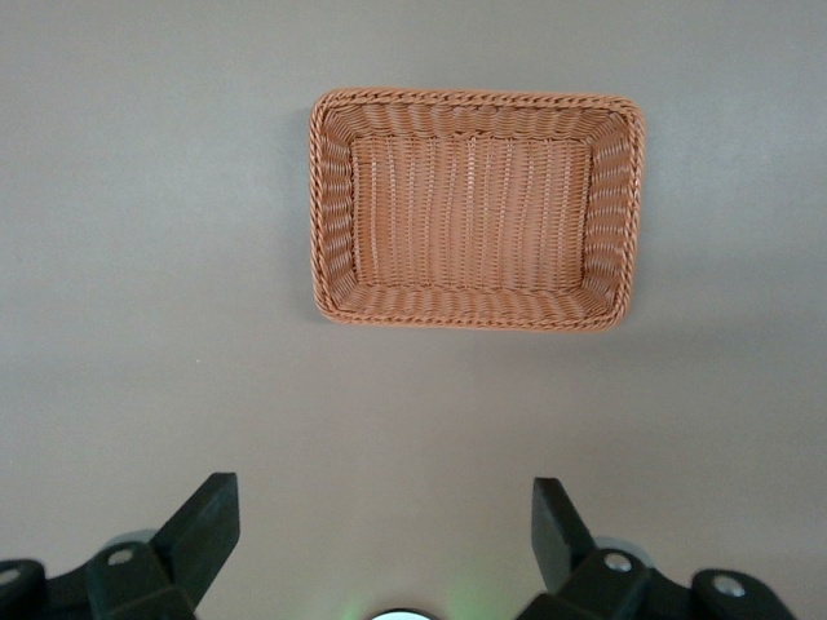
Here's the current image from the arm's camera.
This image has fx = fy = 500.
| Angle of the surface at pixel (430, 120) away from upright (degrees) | 24 degrees |
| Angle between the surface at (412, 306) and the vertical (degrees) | 24 degrees |
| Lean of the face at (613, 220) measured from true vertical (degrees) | 19 degrees |
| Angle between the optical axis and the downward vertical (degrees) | 11 degrees |
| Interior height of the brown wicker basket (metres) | 0.062 metres |
